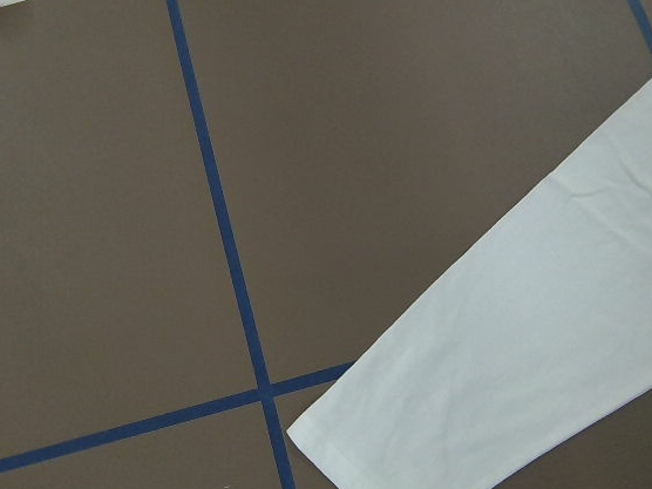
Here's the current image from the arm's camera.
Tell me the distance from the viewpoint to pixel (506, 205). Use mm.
That's 453 mm.
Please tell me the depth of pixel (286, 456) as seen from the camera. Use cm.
Maybe 41.2 cm.
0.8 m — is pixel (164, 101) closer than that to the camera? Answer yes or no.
yes
